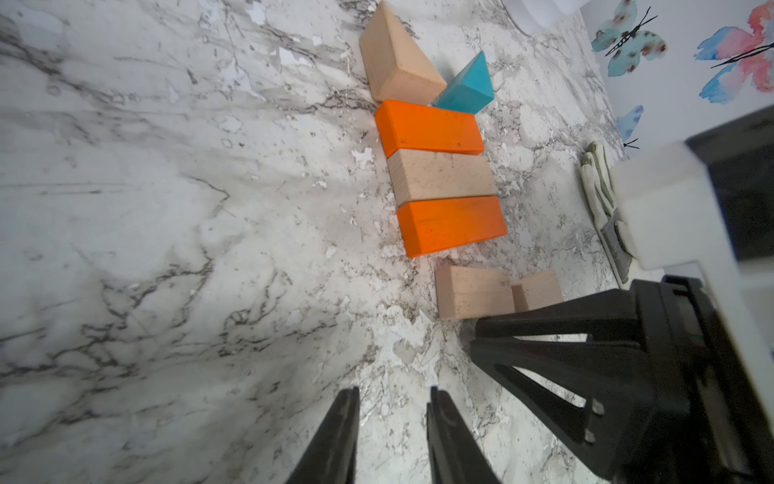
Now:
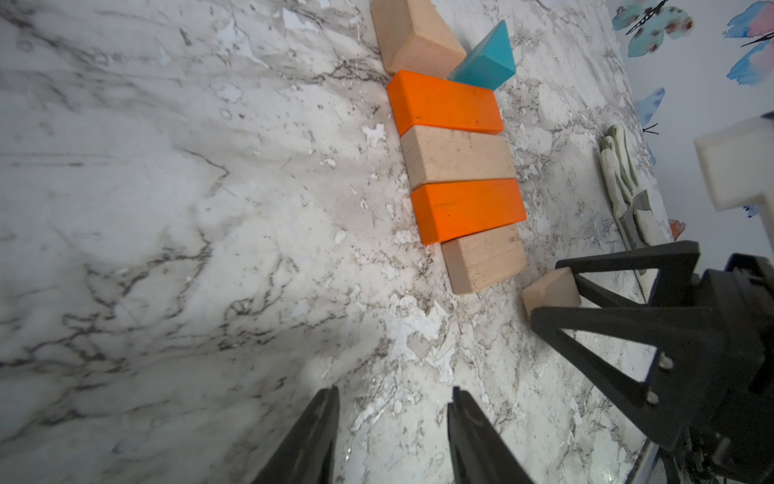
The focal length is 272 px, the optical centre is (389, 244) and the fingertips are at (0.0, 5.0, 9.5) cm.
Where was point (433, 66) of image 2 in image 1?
[416, 95]
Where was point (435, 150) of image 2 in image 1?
[419, 171]
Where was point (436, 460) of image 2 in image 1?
[421, 460]
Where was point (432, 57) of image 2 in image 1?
[415, 87]
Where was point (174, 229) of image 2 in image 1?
[180, 247]
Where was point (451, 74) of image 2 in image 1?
[434, 101]
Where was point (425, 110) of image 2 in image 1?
[410, 135]
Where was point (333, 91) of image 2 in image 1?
[325, 119]
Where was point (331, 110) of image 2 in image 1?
[323, 137]
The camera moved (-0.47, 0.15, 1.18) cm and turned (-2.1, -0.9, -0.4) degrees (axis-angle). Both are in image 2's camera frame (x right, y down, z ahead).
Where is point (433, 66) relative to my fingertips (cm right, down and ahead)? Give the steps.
Match in image 1: (416, 95)
Lens distortion: small, but non-square pixels can throw off triangulation
Depth ≈ 15.9 cm
Right of the camera ≈ 2.6 cm
Down from the camera ≈ -9.7 cm
Offset = (right, down, depth) - fingertips = (2.6, -9.7, 15.9) - (0.0, 5.0, 9.5) = (2.6, -14.7, 6.4) cm
Between the fingers? no
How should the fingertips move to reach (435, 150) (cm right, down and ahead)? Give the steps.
Match in image 1: (419, 171)
Lens distortion: small
Corrected for the turn = (419, 171) rotated by (2.1, 0.9, 0.4) degrees = (424, 160)
Shift in x = 424 - 435 = -11 px
Pixels from centre = 424 - 389 = 35 px
Depth = (focal length · move right - pixels from centre · move ahead) / shift = (272 · (-0.47) - 35 · 1.18) / (-11) = (-127.84 - 41.3) / (-11) = -169.14 / (-11) = 15.4 cm
Right of the camera ≈ 2.7 cm
Down from the camera ≈ -5.0 cm
Offset = (right, down, depth) - fingertips = (2.7, -5.0, 15.4) - (0.0, 5.0, 9.5) = (2.7, -10.0, 5.9) cm
Between the fingers? no
